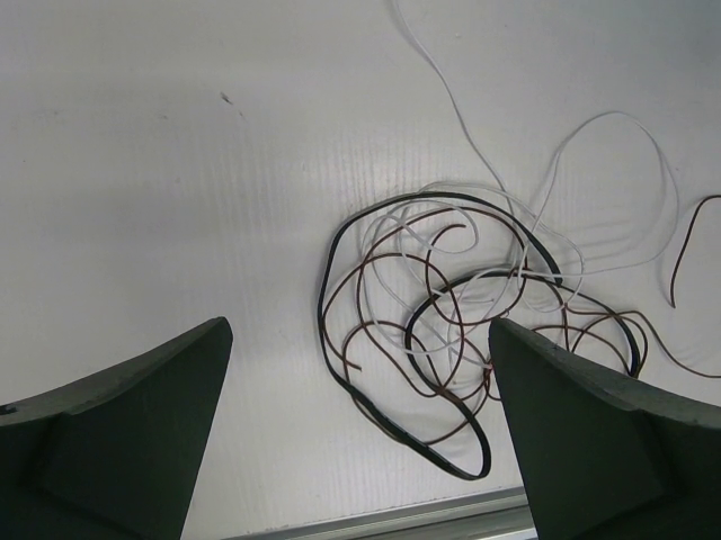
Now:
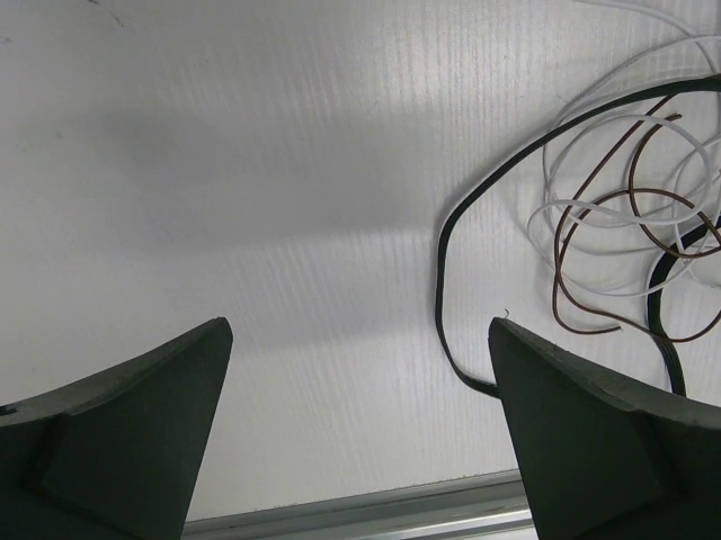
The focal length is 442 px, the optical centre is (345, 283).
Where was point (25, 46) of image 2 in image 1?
[176, 120]
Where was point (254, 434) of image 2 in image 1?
[264, 447]
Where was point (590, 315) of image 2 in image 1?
hidden
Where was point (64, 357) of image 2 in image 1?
[120, 358]
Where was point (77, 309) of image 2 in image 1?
[145, 315]
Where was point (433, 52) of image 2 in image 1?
[435, 159]
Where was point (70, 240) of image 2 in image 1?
[160, 256]
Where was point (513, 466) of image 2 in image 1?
[475, 489]
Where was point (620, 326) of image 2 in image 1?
hidden
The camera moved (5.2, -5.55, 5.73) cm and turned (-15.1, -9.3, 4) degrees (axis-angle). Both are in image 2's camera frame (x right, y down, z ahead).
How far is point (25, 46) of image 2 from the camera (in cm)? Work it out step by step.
Match in image 1: (176, 120)
Lens distortion: small
With the camera's turn undone = (176, 120) rotated by (15.1, 9.3, -4) degrees = (221, -5)
Shift in x = 221 - 25 = 196 px
Pixels from centre = 221 - 345 = -124 px
Depth = (focal length · move right - pixels from centre · move ahead) / shift = (442 · 5.2 - (-124) · 5.73) / 196 = (2298.4 - (-710.52)) / 196 = 3008.92 / 196 = 15.4 cm
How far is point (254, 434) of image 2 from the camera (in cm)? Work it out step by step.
Match in image 1: (264, 447)
Lens distortion: small
With the camera's turn undone = (264, 447) rotated by (15.1, 9.3, -4) degrees = (346, 325)
Shift in y = 325 - 434 = -109 px
Pixels from centre = 325 - 283 = 42 px
Depth = (focal length · move down - pixels from centre · move ahead) / shift = (442 · (-5.55) - 42 · 5.73) / (-109) = (-2453.1 - 240.66) / (-109) = -2693.76 / (-109) = 24.7 cm
